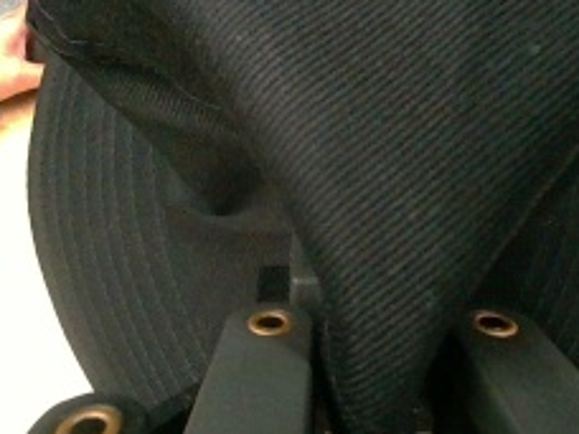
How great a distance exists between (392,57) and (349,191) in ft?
0.055

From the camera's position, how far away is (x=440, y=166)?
64 millimetres

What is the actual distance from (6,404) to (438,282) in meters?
0.423

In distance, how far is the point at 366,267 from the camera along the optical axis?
0.066 m

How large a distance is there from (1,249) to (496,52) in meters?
0.485

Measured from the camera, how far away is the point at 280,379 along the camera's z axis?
2.60 inches

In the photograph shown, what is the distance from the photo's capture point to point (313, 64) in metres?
0.067

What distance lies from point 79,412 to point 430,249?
1.74 inches

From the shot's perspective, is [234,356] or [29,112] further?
[29,112]

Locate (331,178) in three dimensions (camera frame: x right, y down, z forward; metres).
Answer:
(0.005, -0.005, 0.066)

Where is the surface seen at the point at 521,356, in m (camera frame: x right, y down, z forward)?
(0.030, 0.018, 0.071)

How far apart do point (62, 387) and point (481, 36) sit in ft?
1.369

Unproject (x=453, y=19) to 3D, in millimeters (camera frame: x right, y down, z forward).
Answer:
(19, -23, 64)

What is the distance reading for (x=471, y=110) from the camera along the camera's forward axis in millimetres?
64

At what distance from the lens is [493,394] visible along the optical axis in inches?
2.54

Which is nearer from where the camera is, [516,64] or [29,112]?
[516,64]

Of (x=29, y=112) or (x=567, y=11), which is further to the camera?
(x=29, y=112)

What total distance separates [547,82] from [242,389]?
0.050m

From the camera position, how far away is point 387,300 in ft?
0.219

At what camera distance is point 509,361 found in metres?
0.070

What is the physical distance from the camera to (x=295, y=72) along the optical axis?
6.7 cm
